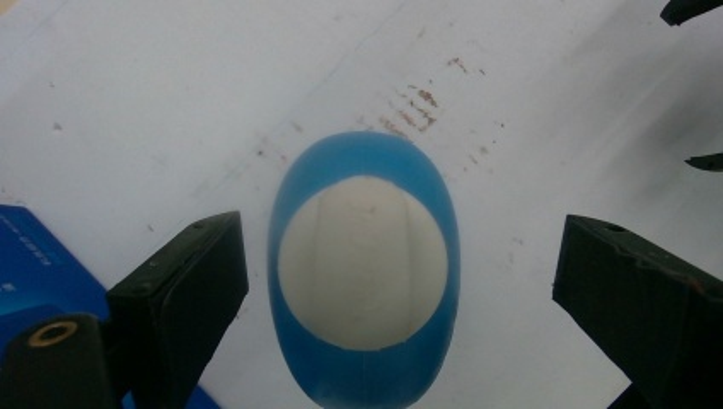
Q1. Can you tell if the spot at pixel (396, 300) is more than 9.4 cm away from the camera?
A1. nope

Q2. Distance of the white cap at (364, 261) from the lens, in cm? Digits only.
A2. 6.2

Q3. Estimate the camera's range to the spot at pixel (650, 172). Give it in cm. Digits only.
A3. 26.0

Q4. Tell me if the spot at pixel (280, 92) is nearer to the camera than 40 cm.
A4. yep

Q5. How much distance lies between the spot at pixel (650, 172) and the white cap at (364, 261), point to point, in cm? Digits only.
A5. 28.7

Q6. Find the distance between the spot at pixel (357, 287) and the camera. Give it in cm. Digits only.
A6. 6.3

